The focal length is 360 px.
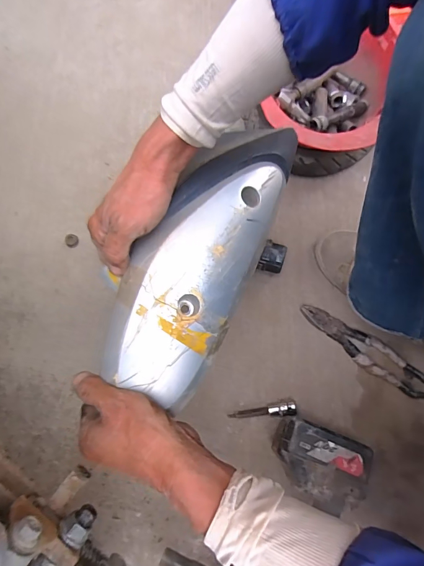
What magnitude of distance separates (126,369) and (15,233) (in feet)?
1.442

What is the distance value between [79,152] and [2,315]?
33.0 centimetres

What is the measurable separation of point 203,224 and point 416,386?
416mm

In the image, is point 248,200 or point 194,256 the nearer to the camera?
point 194,256

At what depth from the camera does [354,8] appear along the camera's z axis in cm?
24.4

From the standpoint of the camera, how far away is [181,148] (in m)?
0.322

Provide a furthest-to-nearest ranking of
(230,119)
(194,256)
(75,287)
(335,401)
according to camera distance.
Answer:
(75,287) → (335,401) → (194,256) → (230,119)

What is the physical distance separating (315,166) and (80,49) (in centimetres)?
58.3

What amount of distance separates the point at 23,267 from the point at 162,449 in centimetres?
46.4

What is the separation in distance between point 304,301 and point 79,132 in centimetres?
53.9

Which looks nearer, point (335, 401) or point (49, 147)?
point (335, 401)

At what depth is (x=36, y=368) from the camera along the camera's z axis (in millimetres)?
560

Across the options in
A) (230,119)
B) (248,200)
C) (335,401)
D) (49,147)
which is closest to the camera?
(230,119)

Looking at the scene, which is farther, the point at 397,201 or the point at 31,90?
the point at 31,90

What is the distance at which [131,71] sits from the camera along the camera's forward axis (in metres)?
0.743

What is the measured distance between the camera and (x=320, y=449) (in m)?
0.446

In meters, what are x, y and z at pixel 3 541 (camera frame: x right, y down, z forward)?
(-0.128, 0.158, 0.220)

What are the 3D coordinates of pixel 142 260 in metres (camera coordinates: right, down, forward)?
(-0.068, -0.022, 0.352)

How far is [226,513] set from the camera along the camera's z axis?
0.252 meters

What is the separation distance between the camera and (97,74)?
0.752m

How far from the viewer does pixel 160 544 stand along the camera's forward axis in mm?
478

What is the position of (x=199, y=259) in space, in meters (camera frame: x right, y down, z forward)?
(-0.012, -0.023, 0.352)

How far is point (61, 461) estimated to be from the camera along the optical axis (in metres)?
0.521
